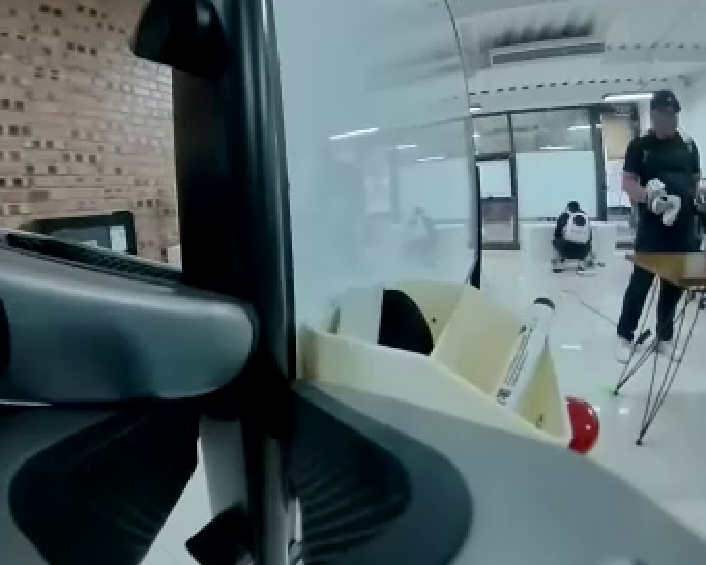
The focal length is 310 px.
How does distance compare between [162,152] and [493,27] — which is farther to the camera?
[493,27]

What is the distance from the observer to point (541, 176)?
14.951 ft

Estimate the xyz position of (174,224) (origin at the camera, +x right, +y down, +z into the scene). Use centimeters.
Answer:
(-94.1, -29.7, 145.3)

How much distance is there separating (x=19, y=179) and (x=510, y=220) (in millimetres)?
5784

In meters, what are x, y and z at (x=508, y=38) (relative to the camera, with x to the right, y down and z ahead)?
(1.826, -2.421, 2.719)

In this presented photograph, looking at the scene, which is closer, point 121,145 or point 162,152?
point 121,145

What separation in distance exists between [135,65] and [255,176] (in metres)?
1.728

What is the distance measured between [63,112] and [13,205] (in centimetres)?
45.7

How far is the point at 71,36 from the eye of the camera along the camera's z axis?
0.701m

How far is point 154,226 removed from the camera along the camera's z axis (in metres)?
1.330

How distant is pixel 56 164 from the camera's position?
0.813m

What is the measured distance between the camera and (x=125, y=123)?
1.066m

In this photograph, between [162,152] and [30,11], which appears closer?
[30,11]

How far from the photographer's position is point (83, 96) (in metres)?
0.842

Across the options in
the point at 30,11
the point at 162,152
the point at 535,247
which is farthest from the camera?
the point at 535,247

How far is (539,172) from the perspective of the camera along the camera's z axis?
4.550m

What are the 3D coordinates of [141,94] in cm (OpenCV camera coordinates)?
(-100.2, -93.5, 111.3)

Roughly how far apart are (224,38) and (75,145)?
1446 mm

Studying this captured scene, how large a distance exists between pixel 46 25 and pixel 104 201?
857 mm

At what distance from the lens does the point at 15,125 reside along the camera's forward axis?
2.010 ft

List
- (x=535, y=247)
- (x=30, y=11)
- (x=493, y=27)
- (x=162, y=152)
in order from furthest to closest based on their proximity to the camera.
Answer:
(x=535, y=247) → (x=493, y=27) → (x=162, y=152) → (x=30, y=11)

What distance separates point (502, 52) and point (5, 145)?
4094mm

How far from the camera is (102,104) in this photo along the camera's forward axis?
3.067ft
